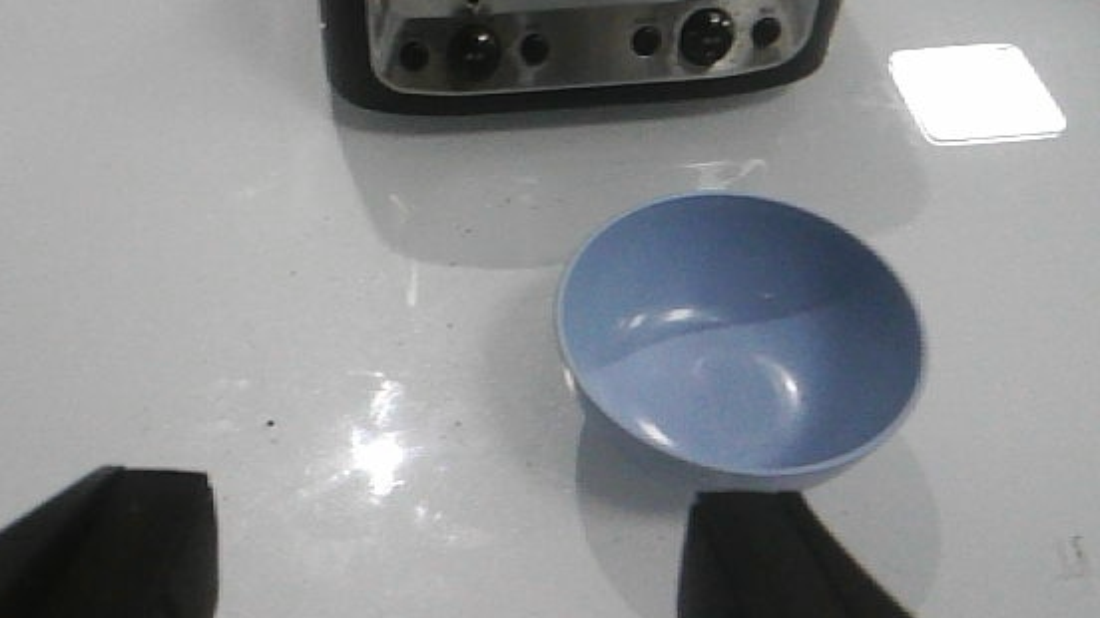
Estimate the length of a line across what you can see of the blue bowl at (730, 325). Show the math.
True size: about 13.3 cm
Edge pixels: (580, 252), (902, 418)
Apparent size = sqrt((902 - 580)^2 + (418 - 252)^2) = 362 px
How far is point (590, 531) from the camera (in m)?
0.375
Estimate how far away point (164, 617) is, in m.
0.091
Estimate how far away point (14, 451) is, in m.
0.404
